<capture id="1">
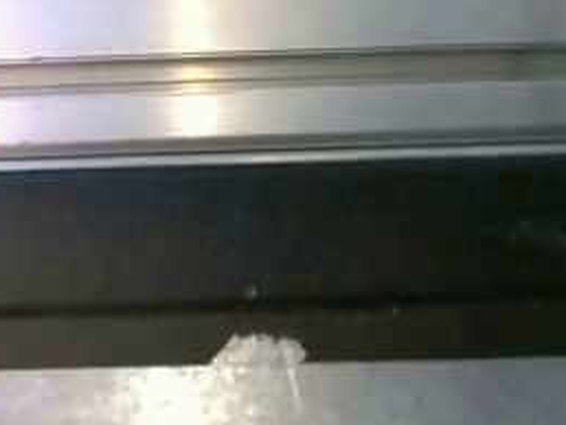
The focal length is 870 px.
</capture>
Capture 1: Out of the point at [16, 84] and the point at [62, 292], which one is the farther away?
Of the pair the point at [16, 84] and the point at [62, 292], the one farther out is the point at [16, 84].

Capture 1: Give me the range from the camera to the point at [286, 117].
Along the camera's viewing axis, the point at [286, 117] is 231 mm out.

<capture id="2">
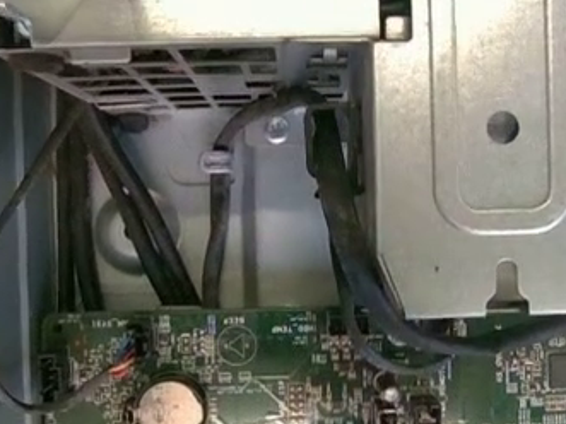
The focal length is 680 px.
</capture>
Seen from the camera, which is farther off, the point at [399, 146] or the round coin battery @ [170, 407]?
Of the point at [399, 146] and the round coin battery @ [170, 407], the one with the larger depth is the round coin battery @ [170, 407].

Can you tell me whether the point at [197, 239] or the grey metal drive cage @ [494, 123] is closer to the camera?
For the point at [197, 239] versus the grey metal drive cage @ [494, 123], closer to the camera is the grey metal drive cage @ [494, 123].

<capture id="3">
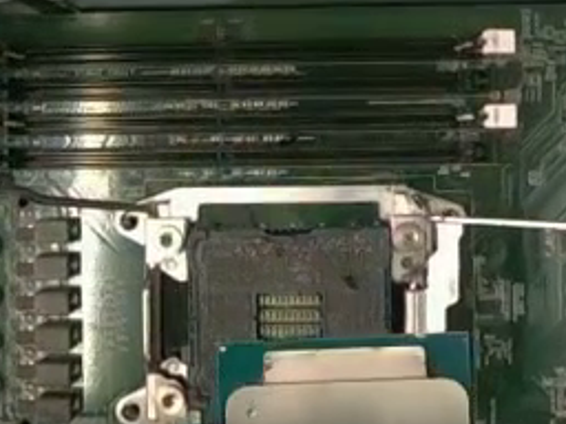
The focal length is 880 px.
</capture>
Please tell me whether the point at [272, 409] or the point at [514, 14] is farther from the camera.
Of the point at [272, 409] and the point at [514, 14], the camera is farther from the point at [514, 14].

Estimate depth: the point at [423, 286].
The camera's distance to the point at [423, 286] comes out to 252 mm.

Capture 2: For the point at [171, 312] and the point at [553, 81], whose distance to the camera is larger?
Ranking the point at [171, 312] and the point at [553, 81] by depth, the farther comes out as the point at [171, 312].

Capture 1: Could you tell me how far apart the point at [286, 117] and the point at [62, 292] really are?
The estimated distance from the point at [62, 292] to the point at [286, 117] is 180 mm.

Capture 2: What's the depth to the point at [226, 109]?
The distance between the lens and the point at [226, 109] is 216 mm.

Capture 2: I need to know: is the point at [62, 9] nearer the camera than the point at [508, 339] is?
Yes.

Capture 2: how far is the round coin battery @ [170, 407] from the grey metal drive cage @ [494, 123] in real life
The distance of the grey metal drive cage @ [494, 123] from the round coin battery @ [170, 407] is about 130 mm.

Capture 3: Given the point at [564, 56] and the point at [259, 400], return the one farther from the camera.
Given the point at [564, 56] and the point at [259, 400], the farther one from the lens is the point at [564, 56].

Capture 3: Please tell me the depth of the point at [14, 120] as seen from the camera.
From where the picture was taken, the point at [14, 120] is about 257 mm away.

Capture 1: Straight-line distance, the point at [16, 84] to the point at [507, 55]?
distance from the point at [16, 84] to the point at [507, 55] is roughly 129 mm

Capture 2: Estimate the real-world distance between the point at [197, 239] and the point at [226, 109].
As the crow flies, the point at [197, 239] to the point at [226, 109] is 45 mm.

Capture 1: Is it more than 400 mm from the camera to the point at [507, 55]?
No.

